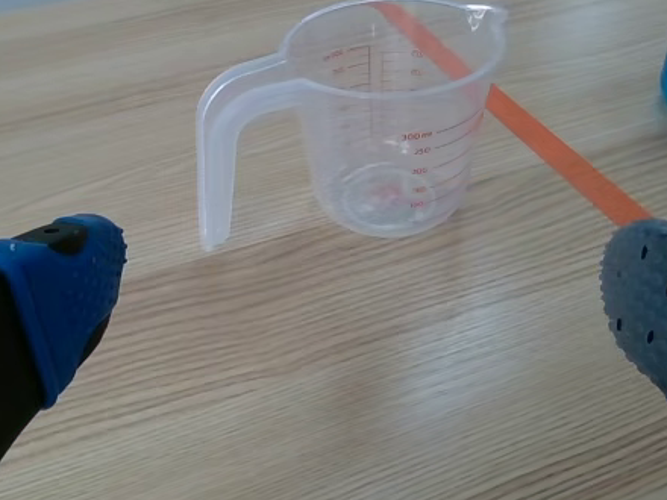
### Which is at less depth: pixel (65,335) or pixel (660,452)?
pixel (65,335)

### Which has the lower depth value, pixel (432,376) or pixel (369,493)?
pixel (369,493)

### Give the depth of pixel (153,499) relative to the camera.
approximately 20.4 centimetres

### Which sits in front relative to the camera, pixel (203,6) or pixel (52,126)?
pixel (52,126)

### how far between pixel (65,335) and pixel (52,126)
approximately 34.1 centimetres

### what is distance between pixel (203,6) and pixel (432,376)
approximately 41.5 centimetres

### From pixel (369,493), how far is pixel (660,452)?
approximately 10.2 centimetres

